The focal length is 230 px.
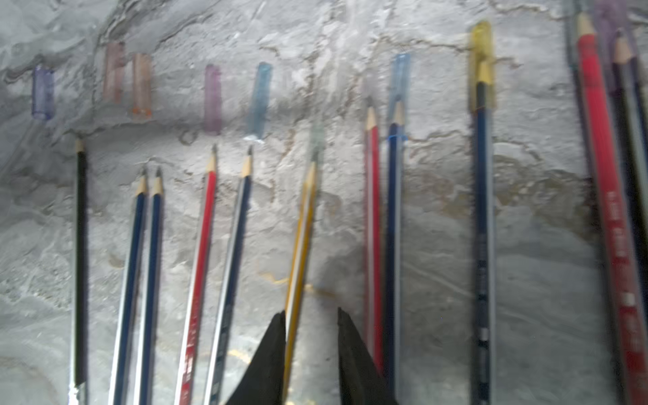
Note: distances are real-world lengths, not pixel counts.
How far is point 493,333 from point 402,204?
65 millimetres

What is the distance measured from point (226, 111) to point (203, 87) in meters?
0.030

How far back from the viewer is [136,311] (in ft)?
0.475

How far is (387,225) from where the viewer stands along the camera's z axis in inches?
4.67

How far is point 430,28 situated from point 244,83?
4.72 inches

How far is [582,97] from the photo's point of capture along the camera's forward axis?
0.107 metres

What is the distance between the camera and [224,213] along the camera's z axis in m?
0.143

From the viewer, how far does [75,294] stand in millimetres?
155

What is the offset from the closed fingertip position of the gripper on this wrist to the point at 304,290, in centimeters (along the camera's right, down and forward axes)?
(-0.6, -0.4, 2.9)

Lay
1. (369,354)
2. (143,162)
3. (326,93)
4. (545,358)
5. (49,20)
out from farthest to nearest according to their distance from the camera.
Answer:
(49,20), (143,162), (326,93), (545,358), (369,354)

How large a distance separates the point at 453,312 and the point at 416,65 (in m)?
0.124

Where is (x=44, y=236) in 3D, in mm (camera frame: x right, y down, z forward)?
(-208, 28, 175)

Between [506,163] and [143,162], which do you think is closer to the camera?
[506,163]

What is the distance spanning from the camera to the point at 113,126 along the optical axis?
0.179 metres

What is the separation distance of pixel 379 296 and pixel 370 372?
0.163ft

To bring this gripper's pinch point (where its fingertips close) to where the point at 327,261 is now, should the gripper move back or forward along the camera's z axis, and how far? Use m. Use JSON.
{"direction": "forward", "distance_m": 0.028}

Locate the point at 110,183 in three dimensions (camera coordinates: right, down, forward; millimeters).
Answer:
(-152, -10, 169)

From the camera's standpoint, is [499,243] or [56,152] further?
[56,152]

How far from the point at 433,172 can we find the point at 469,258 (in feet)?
0.140

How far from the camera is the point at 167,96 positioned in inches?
6.73

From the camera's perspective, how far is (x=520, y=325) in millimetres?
99

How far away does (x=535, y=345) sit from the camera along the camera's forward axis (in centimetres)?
9.7

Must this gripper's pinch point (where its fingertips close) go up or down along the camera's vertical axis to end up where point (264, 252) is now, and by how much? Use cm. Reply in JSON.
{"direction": "up", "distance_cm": 2.1}

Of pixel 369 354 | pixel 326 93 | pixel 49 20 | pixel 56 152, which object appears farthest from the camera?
pixel 49 20

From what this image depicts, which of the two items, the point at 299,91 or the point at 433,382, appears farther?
the point at 299,91

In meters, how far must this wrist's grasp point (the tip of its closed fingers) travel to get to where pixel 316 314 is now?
0.026

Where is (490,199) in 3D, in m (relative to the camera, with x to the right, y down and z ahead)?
(0.085, 0.001, 0.108)
